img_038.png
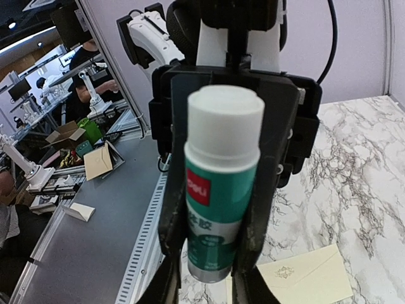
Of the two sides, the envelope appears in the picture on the right.
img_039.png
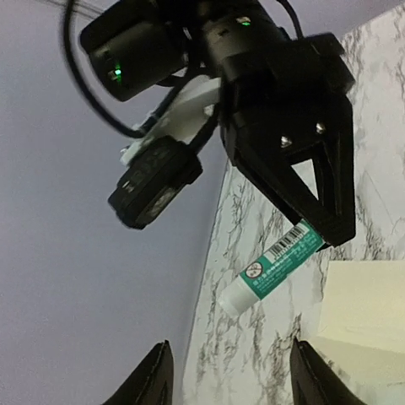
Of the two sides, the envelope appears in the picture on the right.
